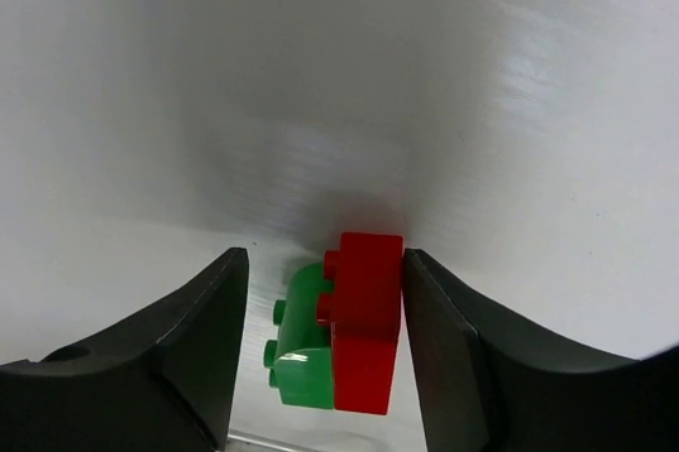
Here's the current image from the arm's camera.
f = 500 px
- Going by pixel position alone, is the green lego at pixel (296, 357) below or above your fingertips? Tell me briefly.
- In the image, the green lego at pixel (296, 357) is below the fingertips.
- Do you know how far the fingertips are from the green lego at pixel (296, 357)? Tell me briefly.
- The green lego at pixel (296, 357) is located 1.3 in from the end effector's fingertips.
